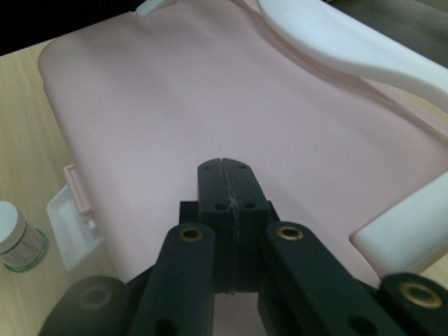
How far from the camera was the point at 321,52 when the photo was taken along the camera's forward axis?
173 millimetres

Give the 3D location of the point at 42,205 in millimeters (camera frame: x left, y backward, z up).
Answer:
(177, -280, -36)

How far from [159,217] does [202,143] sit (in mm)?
41

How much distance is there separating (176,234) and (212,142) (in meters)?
0.071

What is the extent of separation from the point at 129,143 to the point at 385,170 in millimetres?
106

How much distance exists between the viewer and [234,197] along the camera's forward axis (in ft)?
0.266

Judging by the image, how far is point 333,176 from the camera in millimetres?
116

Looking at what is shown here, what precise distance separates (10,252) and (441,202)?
10.40 inches

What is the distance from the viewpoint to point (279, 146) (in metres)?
0.130

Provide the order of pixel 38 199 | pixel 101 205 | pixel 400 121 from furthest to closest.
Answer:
pixel 38 199, pixel 400 121, pixel 101 205

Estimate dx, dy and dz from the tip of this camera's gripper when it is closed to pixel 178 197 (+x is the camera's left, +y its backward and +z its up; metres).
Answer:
(0.015, -0.001, -0.004)

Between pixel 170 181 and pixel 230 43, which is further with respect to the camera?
pixel 230 43

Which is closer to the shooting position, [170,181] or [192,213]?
[192,213]

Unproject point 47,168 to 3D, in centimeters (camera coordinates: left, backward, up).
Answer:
(18.8, -30.5, -0.1)

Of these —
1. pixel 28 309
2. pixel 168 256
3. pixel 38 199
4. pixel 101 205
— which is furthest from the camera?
pixel 38 199

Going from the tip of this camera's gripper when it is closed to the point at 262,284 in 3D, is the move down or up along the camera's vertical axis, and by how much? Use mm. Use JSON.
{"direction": "down", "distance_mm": 21}

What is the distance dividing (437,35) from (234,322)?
1.800m

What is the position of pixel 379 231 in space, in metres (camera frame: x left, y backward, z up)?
(-0.046, -0.094, -0.019)

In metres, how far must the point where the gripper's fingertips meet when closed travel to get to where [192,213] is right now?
0.030

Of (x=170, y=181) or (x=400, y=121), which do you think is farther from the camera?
(x=400, y=121)

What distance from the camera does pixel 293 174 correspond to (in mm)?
118

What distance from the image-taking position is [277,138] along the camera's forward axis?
134 millimetres

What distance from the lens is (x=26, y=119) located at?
0.348 m

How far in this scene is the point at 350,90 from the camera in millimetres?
164

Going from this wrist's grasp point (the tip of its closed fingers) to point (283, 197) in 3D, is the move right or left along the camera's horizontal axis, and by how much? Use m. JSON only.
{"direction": "right", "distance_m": 0.023}

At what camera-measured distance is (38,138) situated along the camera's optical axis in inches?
12.98

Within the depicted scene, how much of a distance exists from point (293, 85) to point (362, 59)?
0.039m
